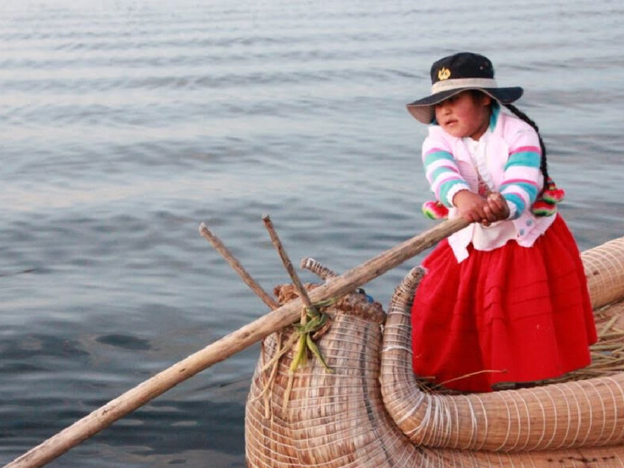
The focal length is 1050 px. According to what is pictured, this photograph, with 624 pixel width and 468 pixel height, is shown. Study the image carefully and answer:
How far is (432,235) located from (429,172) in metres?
0.52

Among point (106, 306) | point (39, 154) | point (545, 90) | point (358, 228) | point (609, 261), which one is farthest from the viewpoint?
point (545, 90)

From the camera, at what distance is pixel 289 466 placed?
11.2 ft

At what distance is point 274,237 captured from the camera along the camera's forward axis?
3151 mm

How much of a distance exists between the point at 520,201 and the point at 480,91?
44cm

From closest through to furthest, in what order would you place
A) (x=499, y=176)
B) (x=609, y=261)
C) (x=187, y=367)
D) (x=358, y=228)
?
(x=187, y=367), (x=499, y=176), (x=609, y=261), (x=358, y=228)

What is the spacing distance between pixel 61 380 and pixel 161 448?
1.10 m

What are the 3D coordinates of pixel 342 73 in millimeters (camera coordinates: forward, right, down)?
(15994, 461, -2439)

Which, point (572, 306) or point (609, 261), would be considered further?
point (609, 261)

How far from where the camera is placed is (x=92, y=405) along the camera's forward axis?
5.88 m

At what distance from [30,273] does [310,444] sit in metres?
5.27

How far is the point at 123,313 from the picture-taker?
7204 mm

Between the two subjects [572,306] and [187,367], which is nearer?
[187,367]

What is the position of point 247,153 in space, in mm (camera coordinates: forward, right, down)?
(11595, -719, -893)

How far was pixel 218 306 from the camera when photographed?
7232 millimetres

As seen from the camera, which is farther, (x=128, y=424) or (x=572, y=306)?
(x=128, y=424)

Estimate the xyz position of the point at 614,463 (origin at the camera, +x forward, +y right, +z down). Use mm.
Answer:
(3659, 1047, 794)

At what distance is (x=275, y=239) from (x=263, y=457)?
83cm

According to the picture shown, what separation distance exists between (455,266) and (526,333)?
14.8 inches

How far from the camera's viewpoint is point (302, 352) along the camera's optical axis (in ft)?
11.0

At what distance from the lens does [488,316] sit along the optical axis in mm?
3795

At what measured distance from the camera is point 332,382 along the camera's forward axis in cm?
334

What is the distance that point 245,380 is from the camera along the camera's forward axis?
6.11 metres
